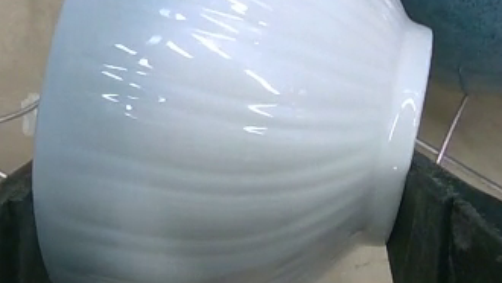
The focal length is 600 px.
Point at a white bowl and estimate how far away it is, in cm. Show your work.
Pixel: (238, 69)
Edges: (49, 62), (412, 142)
Size in pixels = √((412 − 49)² + (142 − 62)²) = 372 px
Actual size ≈ 6.8 cm
Distance from the camera = focal length × actual size / size in pixels = 600 × 6.8 / 372 = 11.0 cm
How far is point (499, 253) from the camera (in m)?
0.08
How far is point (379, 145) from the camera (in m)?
0.11
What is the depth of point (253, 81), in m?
0.10
